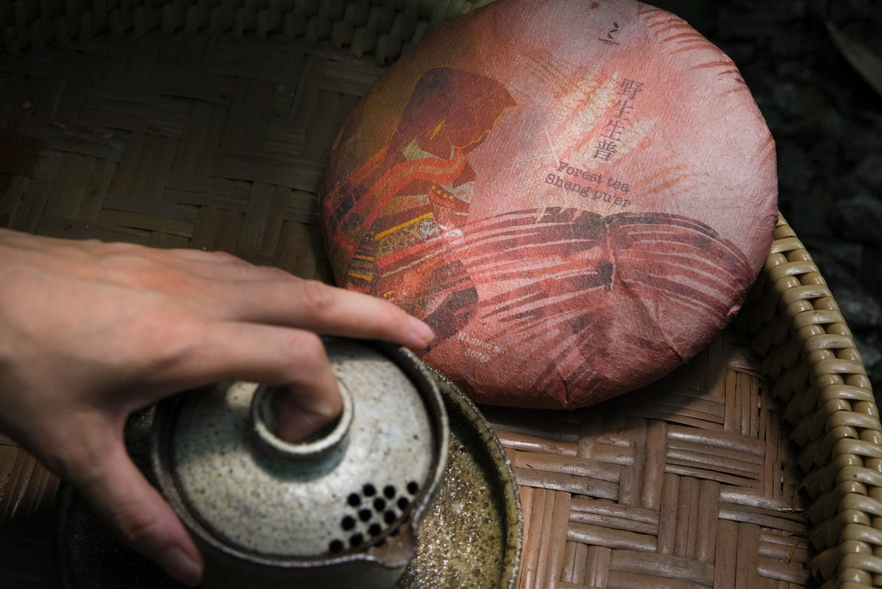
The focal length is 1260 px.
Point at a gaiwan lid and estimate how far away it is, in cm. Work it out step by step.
Location: (307, 473)
Edge pixels: (161, 485), (447, 432)
Apparent span = sqrt((447 - 161)**2 + (485 - 432)**2) = 291 px
Actual span ~ 9.0 cm
Depth = focal length * actual span / apparent span = 1260 * 9.0 / 291 = 39.0 cm
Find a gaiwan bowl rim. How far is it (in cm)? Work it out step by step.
Location: (322, 560)
Edge pixels: (171, 507), (447, 446)
Apparent span = sqrt((447 - 171)**2 + (507 - 446)**2) = 283 px
Actual span ~ 8.6 cm
Depth = focal length * actual span / apparent span = 1260 * 8.6 / 283 = 38.3 cm
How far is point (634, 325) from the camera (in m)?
0.52
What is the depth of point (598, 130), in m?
0.55
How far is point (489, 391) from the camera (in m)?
0.53
